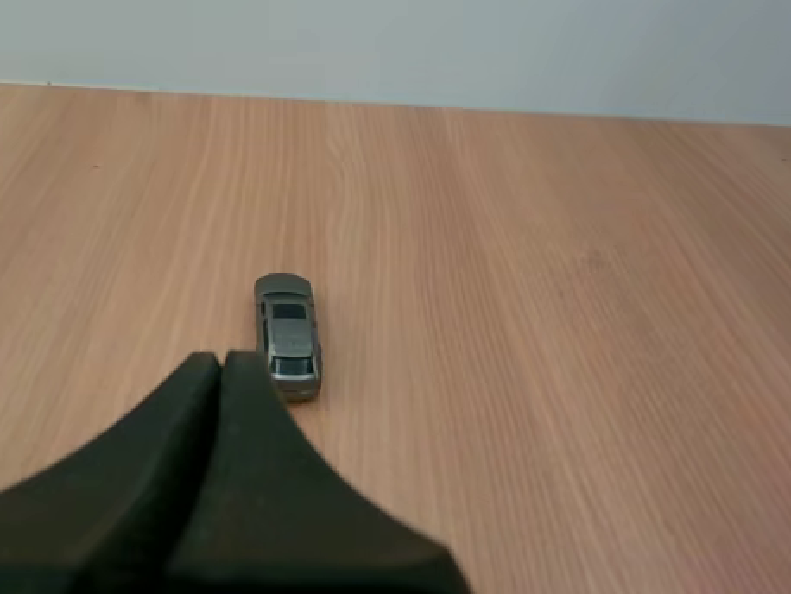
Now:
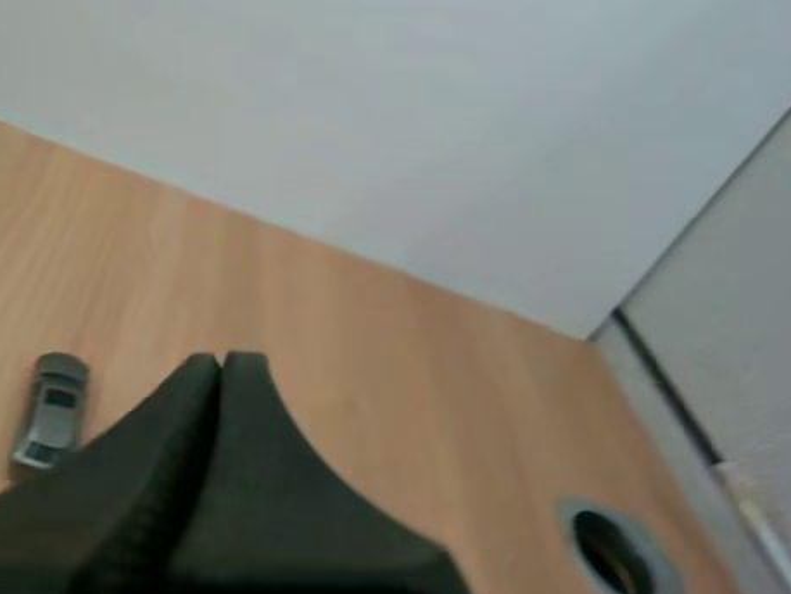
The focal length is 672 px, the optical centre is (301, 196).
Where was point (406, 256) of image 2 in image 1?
[610, 98]
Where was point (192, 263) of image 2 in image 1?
[379, 165]
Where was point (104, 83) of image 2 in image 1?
[235, 17]
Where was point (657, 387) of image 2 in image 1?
out of view
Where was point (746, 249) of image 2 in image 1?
out of view
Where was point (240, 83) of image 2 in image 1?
out of view
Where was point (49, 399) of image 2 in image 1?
[277, 315]
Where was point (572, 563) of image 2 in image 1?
out of view
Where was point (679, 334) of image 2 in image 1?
out of view
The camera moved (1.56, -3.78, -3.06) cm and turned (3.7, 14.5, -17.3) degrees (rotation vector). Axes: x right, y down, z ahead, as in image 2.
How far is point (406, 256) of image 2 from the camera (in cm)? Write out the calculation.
Same point in image 1: (610, 98)
Lens distortion: small
With the camera's turn undone = (610, 98) rotated by (-3.7, -14.5, 17.3) degrees = (431, 211)
Parallax in y = 211 - 256 = -45 px
Pixels from centre = 211 - 196 = 15 px
Depth = (focal length × move down - pixels from centre × move ahead) / parallax = (672 × (-3.78) - 15 × (-3.06)) / (-45) = (-2540.16 - (-45.9)) / (-45) = -2494.26 / (-45) = 55.4 cm
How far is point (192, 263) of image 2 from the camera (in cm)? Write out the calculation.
Same point in image 1: (379, 165)
Lens distortion: small
With the camera's turn undone = (379, 165) rotated by (-3.7, -14.5, 17.3) degrees = (210, 207)
Parallax in y = 207 - 263 = -56 px
Pixels from centre = 207 - 196 = 11 px
Depth = (focal length × move down - pixels from centre × move ahead) / parallax = (672 × (-3.78) - 11 × (-3.06)) / (-56) = (-2540.16 - (-33.66)) / (-56) = -2506.5 / (-56) = 44.8 cm
